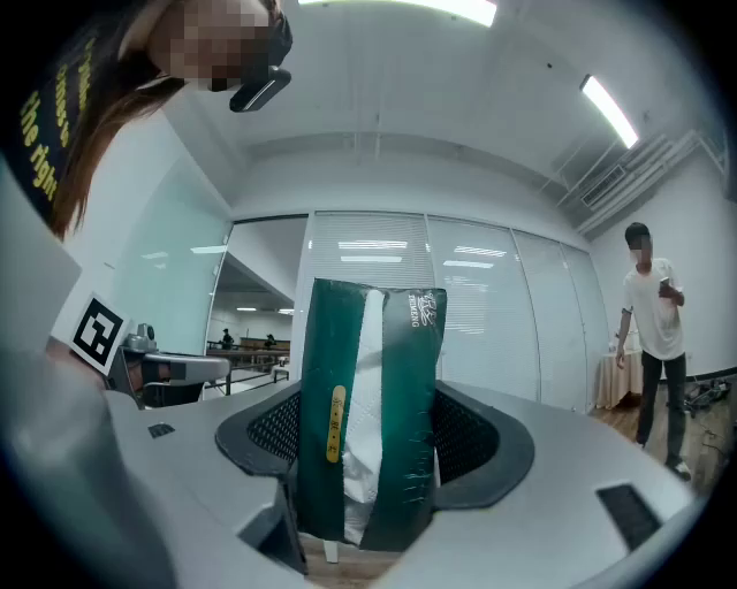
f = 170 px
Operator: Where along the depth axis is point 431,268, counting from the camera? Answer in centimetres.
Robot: 147.8
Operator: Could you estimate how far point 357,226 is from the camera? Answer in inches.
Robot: 61.5
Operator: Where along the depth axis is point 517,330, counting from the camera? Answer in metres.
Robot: 1.328
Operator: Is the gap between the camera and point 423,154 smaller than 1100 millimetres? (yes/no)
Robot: no
